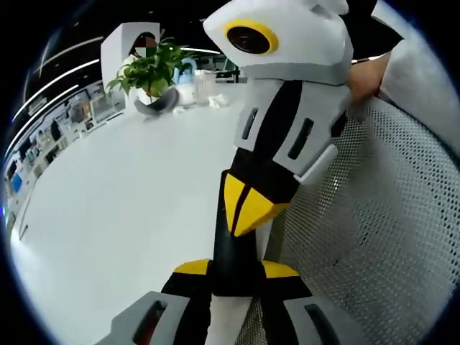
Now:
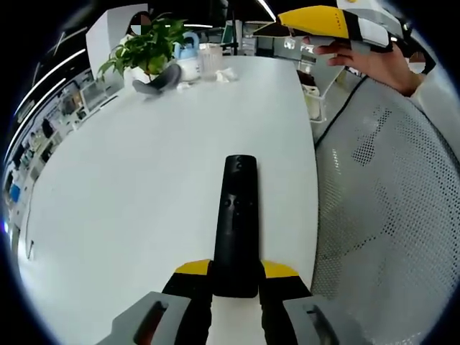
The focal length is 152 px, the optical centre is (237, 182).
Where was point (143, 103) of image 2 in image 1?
[143, 122]
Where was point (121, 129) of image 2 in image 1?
[120, 143]
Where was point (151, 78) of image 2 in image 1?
[152, 100]
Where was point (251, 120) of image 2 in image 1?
[229, 140]
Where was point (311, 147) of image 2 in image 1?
hidden
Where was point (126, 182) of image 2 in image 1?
[114, 185]
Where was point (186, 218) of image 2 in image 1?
[152, 216]
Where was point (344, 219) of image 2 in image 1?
[307, 229]
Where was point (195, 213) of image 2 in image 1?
[161, 213]
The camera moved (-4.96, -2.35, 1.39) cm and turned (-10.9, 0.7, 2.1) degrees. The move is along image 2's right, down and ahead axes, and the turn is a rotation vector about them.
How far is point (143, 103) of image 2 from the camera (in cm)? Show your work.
In image 1: (143, 122)
Lens distortion: too large to triangulate
Depth ≈ 36.7 cm
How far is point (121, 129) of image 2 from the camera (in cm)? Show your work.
In image 1: (120, 143)
Lens distortion: too large to triangulate
Depth ≈ 28.0 cm
